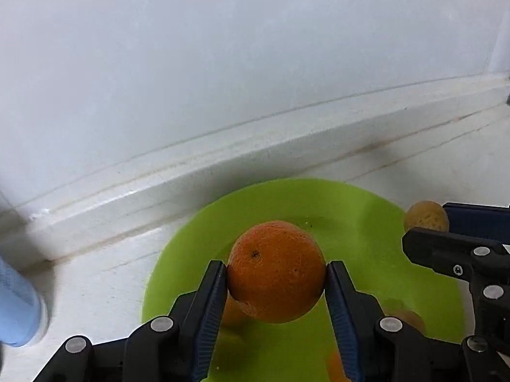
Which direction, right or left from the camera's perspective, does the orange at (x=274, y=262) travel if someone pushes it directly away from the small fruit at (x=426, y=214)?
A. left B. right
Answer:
A
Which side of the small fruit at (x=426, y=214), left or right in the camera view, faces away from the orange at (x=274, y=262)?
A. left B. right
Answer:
B
